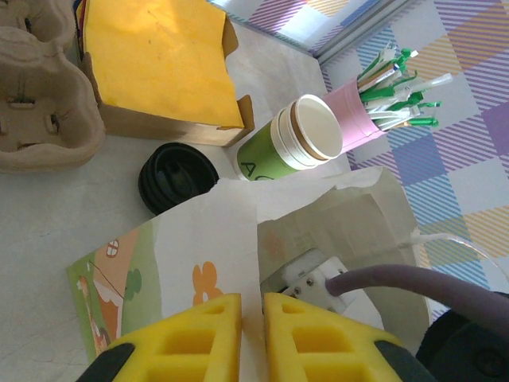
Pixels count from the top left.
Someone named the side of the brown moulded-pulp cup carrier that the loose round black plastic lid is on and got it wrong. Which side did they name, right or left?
Left.
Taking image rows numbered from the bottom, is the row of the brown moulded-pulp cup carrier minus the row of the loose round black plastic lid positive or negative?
Positive.
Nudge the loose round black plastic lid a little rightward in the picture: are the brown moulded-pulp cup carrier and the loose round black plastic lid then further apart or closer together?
Further apart.
